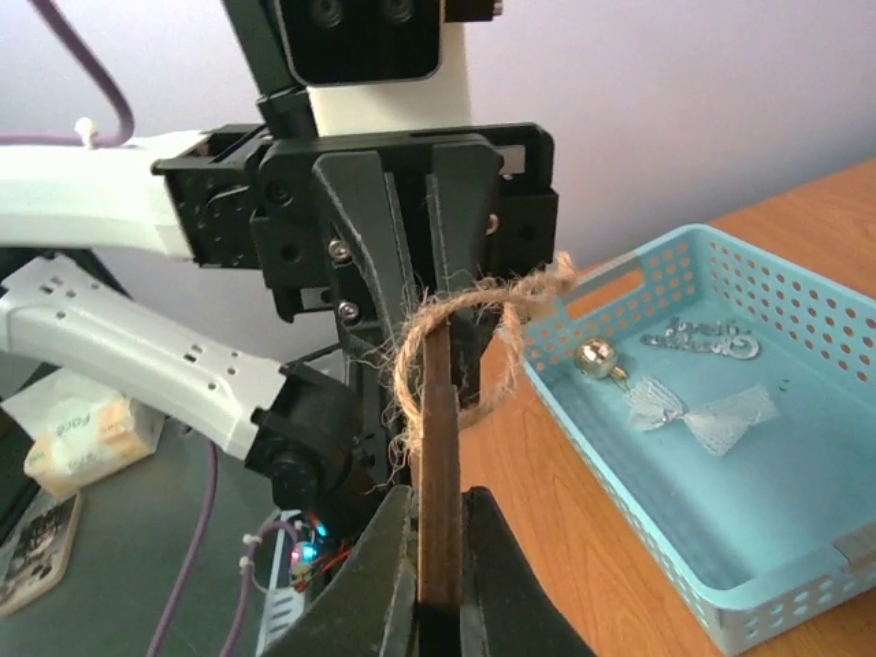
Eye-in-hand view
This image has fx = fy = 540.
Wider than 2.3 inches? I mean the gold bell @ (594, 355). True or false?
False
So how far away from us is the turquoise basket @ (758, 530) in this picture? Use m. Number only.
0.337
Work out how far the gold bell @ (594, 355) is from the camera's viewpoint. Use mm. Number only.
479
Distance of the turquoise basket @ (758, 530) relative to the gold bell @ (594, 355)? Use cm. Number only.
18.8
